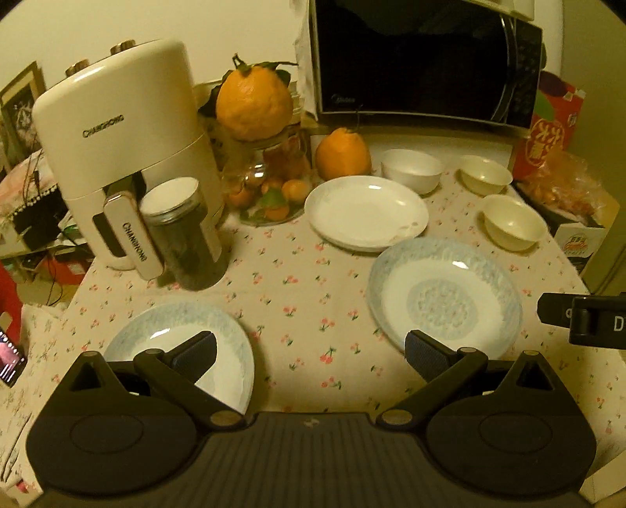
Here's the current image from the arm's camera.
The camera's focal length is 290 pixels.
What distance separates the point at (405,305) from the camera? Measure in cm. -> 28.8 cm
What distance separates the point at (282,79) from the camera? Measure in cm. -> 33.2 cm
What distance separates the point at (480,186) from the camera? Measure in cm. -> 42.8 cm
